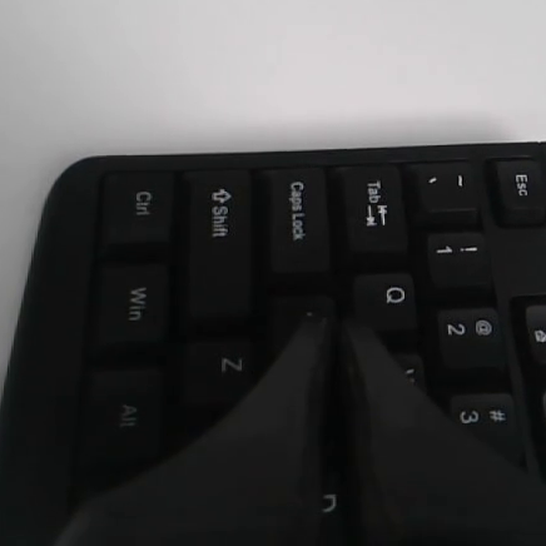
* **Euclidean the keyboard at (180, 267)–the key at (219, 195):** 2.0 cm
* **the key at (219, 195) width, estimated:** 1.5 cm
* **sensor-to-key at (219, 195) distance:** 15.2 cm
